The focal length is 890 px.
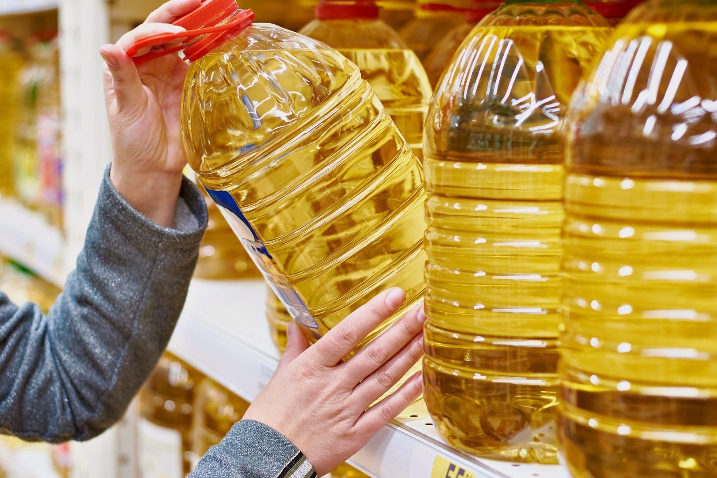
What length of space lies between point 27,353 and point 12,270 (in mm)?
1583

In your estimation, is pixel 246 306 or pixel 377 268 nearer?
pixel 377 268

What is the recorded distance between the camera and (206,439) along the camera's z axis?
165cm

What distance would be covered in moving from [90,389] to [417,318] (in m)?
0.67

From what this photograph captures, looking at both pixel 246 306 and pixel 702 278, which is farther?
pixel 246 306

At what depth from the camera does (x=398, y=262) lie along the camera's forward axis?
99 centimetres

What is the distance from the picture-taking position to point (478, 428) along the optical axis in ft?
2.67

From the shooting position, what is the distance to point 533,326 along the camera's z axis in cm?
78

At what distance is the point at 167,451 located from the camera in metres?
1.61

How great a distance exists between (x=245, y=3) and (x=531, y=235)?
2.96 feet

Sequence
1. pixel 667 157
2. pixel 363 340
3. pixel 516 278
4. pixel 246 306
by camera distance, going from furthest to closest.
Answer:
pixel 246 306, pixel 363 340, pixel 516 278, pixel 667 157

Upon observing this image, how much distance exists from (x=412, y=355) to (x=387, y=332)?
0.13 ft

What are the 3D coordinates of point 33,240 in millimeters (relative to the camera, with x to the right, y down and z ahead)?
(-750, 5, 2067)

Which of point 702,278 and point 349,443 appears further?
point 349,443

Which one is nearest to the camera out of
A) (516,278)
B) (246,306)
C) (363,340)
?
(516,278)

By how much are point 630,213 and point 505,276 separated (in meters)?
0.18

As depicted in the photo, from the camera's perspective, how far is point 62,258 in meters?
1.88

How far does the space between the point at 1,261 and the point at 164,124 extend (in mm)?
2023

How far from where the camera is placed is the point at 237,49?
1.03m

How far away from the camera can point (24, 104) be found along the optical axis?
2.56 meters

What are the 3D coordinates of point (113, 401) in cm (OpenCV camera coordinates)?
(-37, 25, 136)

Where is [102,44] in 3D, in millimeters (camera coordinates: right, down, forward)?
(-477, -362, 1666)

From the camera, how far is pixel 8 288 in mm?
2795
